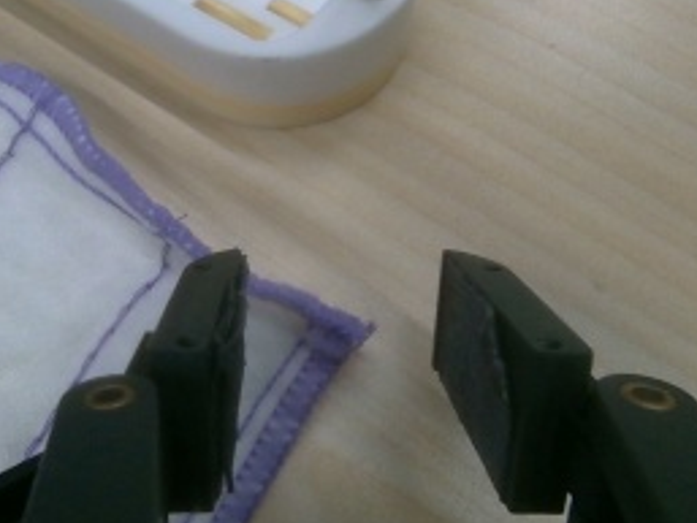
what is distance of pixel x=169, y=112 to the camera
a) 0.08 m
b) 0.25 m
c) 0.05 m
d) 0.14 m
d) 0.14 m
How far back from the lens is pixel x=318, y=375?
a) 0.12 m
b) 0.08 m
a) 0.12 m
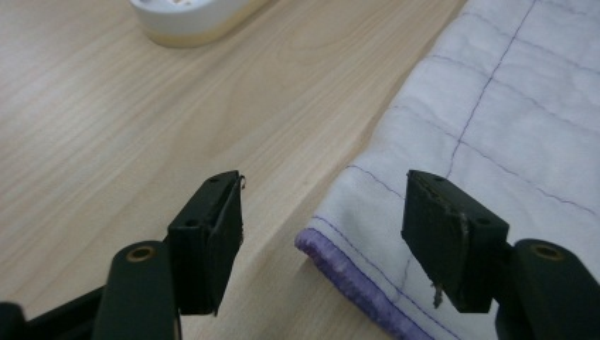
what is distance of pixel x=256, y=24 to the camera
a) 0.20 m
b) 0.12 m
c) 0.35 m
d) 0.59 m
a) 0.20 m
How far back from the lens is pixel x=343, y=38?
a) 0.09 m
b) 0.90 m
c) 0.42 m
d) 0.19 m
d) 0.19 m
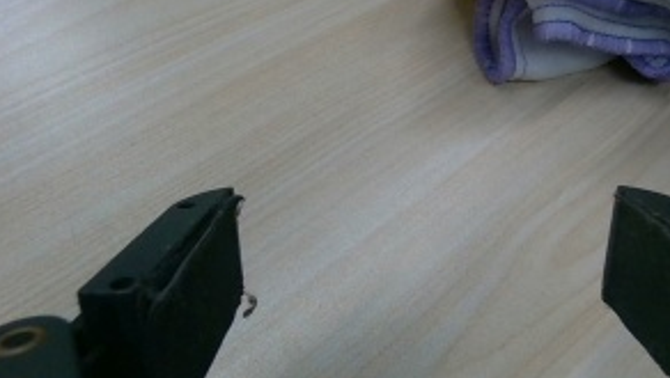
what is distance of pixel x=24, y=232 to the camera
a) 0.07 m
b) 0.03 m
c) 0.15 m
c) 0.15 m
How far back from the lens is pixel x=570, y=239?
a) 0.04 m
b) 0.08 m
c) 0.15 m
c) 0.15 m
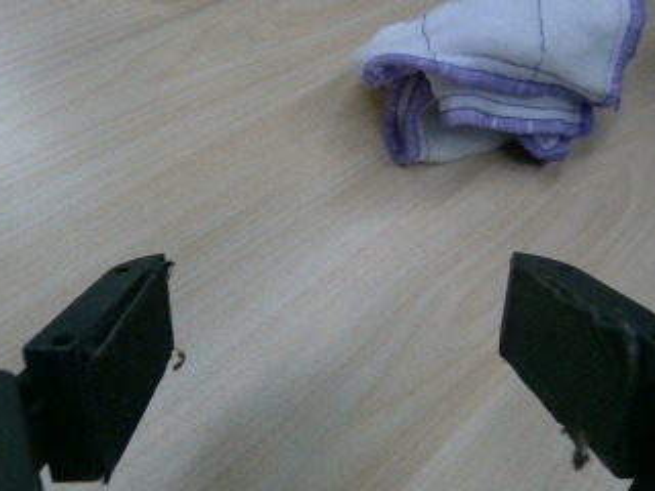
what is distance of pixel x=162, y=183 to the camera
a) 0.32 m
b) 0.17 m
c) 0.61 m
b) 0.17 m
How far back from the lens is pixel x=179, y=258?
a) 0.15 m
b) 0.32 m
a) 0.15 m
